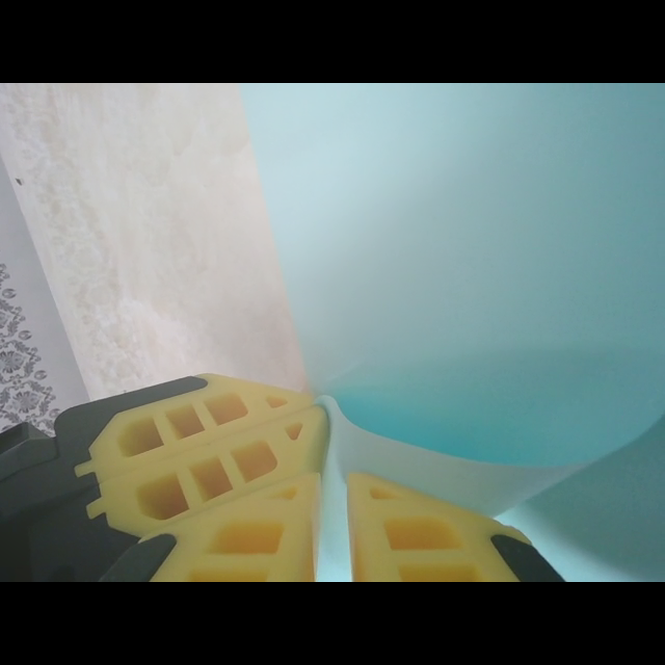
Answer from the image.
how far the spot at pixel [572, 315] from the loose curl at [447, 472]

around 0.038 meters

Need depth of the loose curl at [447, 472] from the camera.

around 0.082 meters

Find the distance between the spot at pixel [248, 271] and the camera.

around 0.143 meters

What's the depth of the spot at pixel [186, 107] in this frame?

around 0.140 meters

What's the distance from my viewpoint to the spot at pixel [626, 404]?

around 0.066 meters

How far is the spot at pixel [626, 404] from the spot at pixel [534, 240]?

around 0.031 meters

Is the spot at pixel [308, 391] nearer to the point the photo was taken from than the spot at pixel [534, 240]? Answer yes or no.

no

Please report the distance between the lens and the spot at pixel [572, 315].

around 0.068 meters

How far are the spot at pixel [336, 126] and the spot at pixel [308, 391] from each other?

around 0.080 meters

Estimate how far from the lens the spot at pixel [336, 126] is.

around 0.094 meters

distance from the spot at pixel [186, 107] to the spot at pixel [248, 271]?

around 0.061 meters

